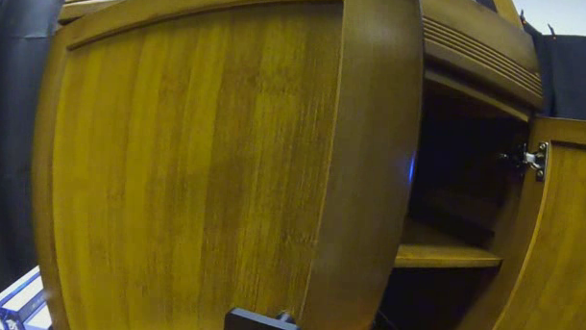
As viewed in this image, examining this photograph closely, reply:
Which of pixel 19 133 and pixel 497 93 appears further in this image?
pixel 19 133

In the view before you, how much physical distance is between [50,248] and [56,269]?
23mm

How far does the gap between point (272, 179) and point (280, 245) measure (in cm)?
3.6

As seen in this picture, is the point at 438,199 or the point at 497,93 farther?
the point at 438,199

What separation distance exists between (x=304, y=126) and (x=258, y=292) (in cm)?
9.6

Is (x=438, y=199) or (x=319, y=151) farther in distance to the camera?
(x=438, y=199)

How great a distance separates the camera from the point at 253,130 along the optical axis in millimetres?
142

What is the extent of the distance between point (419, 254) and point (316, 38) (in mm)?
268

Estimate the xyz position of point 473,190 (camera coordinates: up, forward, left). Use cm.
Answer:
(-2.8, 41.0, -27.5)

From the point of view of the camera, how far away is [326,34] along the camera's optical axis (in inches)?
5.26

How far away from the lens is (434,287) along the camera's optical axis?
450 millimetres

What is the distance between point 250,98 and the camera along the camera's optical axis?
0.464ft

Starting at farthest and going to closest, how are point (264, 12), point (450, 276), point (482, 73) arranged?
point (450, 276), point (482, 73), point (264, 12)

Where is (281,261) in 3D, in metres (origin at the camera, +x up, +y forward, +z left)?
(-0.052, 0.141, 0.005)

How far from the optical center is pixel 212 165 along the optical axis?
14.6 cm

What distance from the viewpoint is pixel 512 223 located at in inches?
12.59

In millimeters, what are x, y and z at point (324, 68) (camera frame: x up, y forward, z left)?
(51, 136, -15)

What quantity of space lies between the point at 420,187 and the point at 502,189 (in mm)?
205

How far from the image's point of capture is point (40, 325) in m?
0.20

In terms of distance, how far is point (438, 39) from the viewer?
266 mm

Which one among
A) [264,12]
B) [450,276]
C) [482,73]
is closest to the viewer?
[264,12]

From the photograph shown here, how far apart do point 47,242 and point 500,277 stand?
1.671 ft

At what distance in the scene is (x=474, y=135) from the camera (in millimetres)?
421
